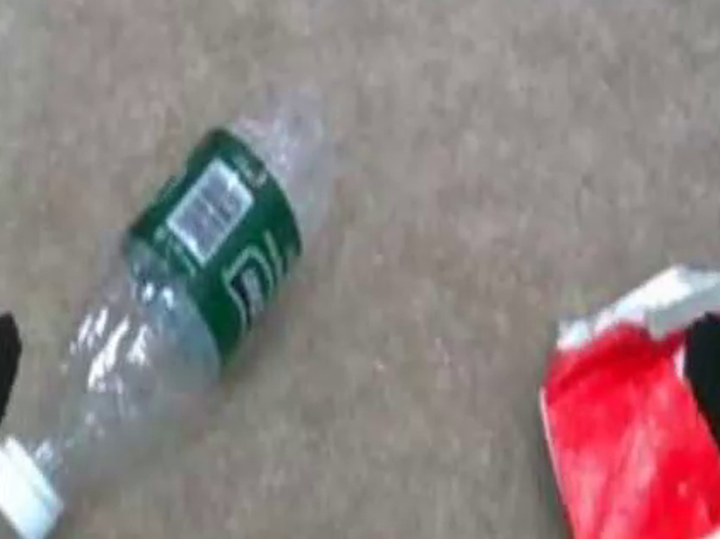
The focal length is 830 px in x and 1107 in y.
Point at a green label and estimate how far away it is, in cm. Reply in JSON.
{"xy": [222, 227], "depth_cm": 33.1}
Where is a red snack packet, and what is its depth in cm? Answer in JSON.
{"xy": [649, 495], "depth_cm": 32.3}
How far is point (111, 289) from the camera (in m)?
0.330
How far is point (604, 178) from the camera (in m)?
0.421
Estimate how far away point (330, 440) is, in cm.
35.9
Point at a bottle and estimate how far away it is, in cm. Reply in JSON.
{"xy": [195, 273], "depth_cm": 32.5}
